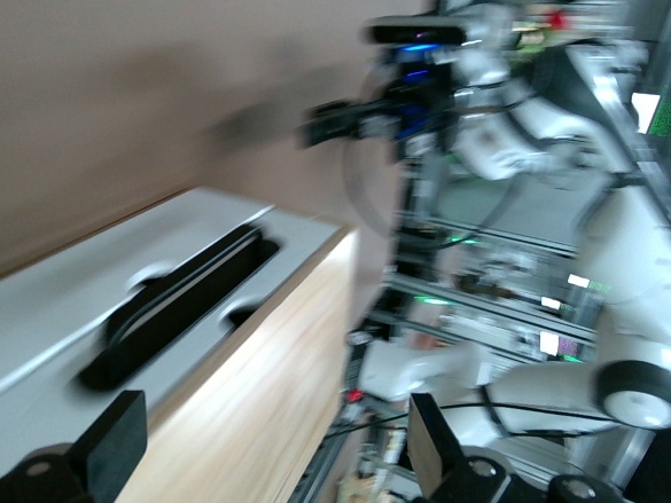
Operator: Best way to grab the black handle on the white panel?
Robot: Straddle the bar, one finger each side
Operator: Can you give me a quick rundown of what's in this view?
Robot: A white panel with a long black handle and a light wood side is on the left, with dark gripper fingers along the bottom edge. A white robot arm with black parts and blue lights is on the right, in front of metal framing. The shot is blurry, especially toward the top.
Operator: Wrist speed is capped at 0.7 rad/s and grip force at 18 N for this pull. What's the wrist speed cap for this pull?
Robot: 0.7 rad/s
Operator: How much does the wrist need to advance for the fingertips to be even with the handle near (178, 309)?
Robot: 141 millimetres
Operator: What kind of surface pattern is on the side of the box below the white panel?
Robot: Light wood grain
